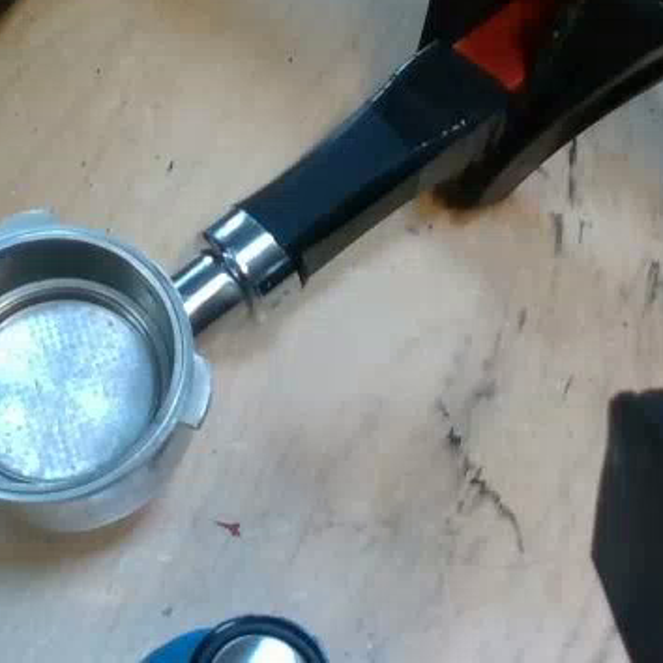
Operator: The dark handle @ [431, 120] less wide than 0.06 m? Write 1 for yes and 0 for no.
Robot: 1
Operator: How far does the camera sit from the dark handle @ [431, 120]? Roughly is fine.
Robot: 27 cm
